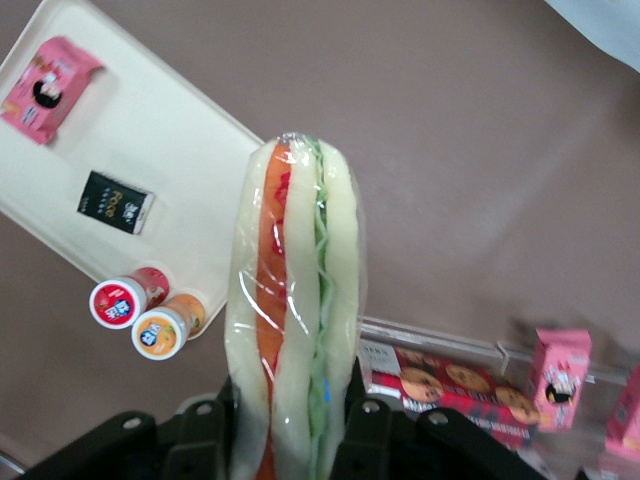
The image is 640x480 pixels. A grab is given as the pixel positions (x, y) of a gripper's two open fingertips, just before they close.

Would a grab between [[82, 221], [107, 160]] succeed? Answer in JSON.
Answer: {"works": true}

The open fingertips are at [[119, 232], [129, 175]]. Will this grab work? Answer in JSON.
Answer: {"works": true}

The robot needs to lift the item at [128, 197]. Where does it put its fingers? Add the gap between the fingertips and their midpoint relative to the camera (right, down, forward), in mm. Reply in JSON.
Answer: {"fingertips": [[110, 230], [130, 174]], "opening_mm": 74, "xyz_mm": [-251, -47, 472]}

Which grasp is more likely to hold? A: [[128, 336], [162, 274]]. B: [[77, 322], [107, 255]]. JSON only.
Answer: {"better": "A", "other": "slips"}

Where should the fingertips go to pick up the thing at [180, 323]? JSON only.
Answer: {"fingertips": [[130, 337], [181, 289]]}

